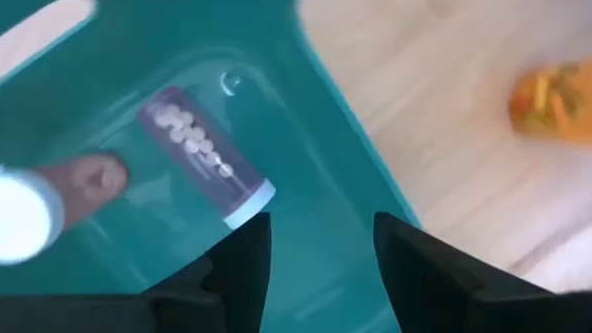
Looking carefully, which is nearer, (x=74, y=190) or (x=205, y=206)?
(x=74, y=190)

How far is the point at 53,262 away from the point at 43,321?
0.123 m

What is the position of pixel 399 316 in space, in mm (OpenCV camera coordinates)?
(28, 41, 87)

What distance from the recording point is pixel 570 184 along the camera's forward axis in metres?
0.183

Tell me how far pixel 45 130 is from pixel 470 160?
0.658 feet

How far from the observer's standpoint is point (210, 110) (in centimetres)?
15.0

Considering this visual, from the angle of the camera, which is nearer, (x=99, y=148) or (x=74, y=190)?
(x=74, y=190)

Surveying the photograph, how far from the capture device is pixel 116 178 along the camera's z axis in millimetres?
144

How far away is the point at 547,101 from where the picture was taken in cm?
15.2

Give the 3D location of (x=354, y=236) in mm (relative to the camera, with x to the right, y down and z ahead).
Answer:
(31, 37, 171)

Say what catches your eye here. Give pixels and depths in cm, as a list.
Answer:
- brownish white-capped bottle (41, 199): 9.3 cm

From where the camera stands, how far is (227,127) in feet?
0.499

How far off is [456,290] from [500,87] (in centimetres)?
14.5

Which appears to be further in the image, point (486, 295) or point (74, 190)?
point (74, 190)

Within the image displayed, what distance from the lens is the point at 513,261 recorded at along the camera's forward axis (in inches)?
7.44

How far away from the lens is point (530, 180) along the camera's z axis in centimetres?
18.0

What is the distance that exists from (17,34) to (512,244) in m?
0.268

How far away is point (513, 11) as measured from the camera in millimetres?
161
